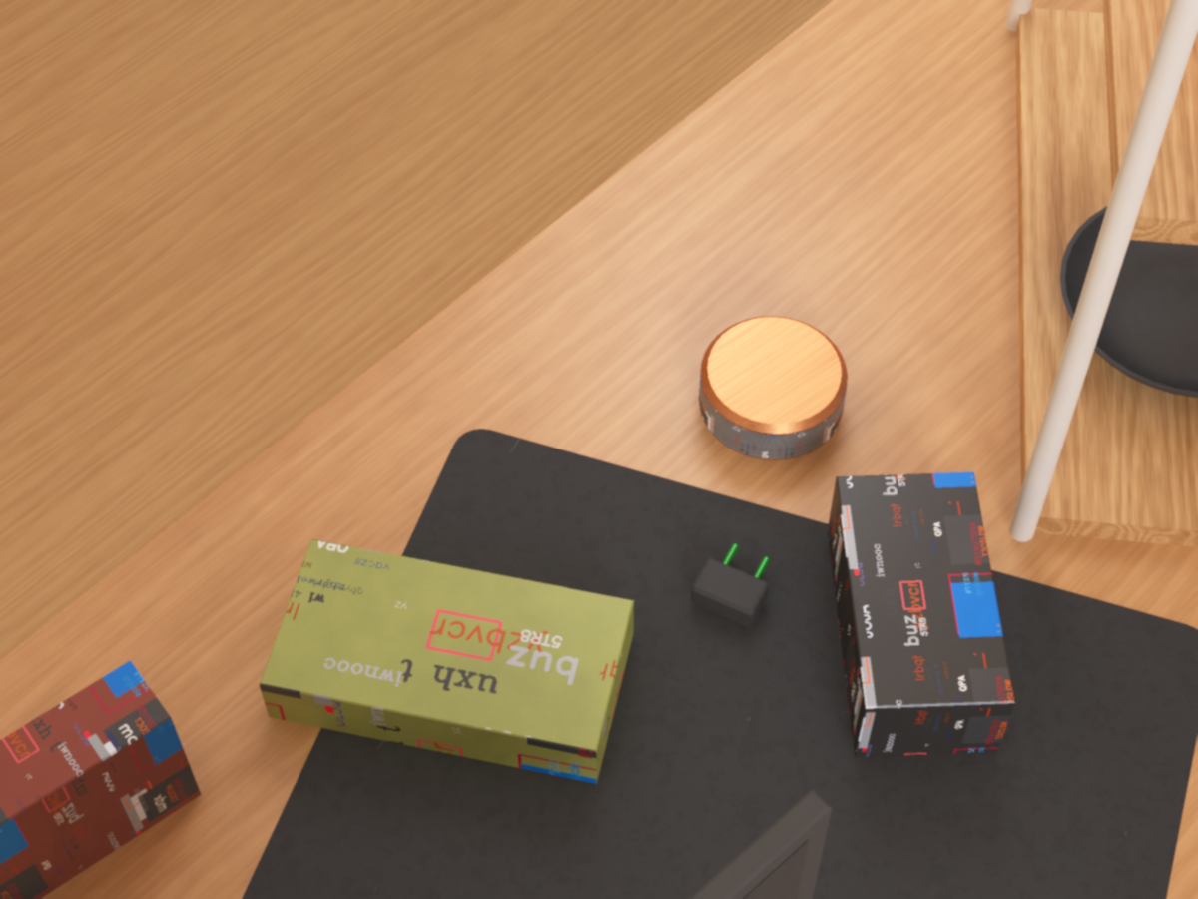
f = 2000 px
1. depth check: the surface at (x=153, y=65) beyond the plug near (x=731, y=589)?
Yep
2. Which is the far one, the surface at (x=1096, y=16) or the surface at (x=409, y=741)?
The surface at (x=1096, y=16)
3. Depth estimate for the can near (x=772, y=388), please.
115 cm
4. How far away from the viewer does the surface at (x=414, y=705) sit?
103 cm
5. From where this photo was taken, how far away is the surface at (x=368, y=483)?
115 cm
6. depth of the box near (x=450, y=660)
104 cm
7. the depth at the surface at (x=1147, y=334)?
119 cm
